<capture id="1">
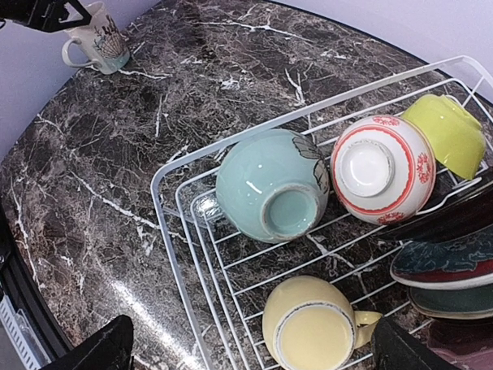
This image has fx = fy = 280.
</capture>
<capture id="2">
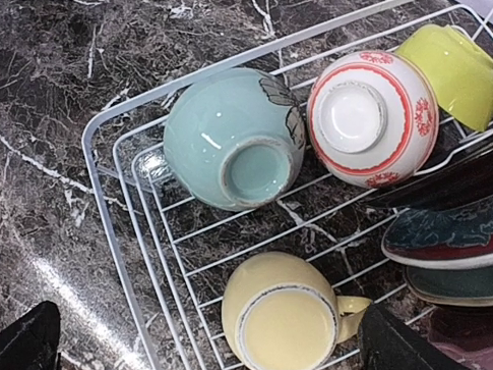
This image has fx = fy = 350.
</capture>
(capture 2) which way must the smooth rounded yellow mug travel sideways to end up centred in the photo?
left
